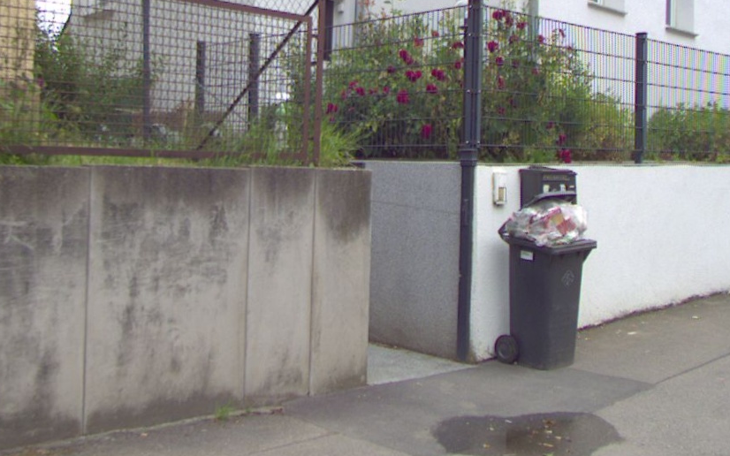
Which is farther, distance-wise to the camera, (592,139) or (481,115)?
(592,139)

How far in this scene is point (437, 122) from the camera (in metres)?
7.67

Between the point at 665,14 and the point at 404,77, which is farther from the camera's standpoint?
the point at 665,14

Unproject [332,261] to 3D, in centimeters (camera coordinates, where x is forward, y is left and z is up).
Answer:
(529, 20, -19)

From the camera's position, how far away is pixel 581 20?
9.57m

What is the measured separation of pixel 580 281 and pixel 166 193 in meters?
3.13

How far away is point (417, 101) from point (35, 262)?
437cm

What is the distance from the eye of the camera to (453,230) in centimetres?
649

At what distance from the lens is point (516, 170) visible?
6651mm

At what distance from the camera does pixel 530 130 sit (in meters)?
7.48

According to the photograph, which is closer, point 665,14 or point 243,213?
point 243,213

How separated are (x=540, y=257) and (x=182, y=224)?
271 centimetres

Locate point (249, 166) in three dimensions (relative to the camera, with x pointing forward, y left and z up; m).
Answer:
(4.81, 0.65, 0.33)

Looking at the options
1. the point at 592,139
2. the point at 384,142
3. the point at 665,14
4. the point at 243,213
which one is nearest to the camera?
the point at 243,213

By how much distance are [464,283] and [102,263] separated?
3006mm

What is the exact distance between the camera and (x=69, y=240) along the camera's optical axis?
13.1 feet

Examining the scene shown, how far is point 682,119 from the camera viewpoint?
1084 cm

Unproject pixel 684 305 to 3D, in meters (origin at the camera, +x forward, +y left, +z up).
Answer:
(8.51, -2.91, -0.66)

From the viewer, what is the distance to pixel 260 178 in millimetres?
4814

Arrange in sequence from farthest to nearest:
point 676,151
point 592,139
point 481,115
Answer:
point 676,151 → point 592,139 → point 481,115

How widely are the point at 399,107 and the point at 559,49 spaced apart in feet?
4.80

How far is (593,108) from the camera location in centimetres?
867

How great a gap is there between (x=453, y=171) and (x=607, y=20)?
14.5 ft
